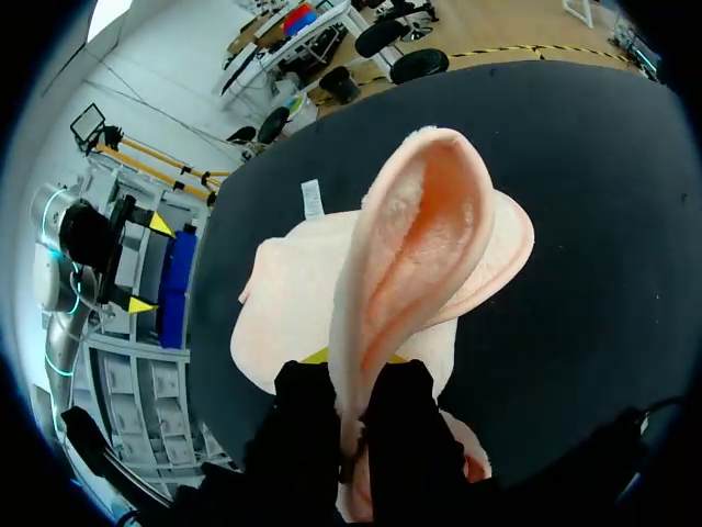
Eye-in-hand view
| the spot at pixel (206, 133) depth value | 157.5 cm |
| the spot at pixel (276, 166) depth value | 40.2 cm |
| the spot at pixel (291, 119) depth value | 155.7 cm |
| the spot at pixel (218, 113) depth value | 160.8 cm |
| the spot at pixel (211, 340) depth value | 40.9 cm |
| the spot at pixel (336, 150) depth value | 30.5 cm |
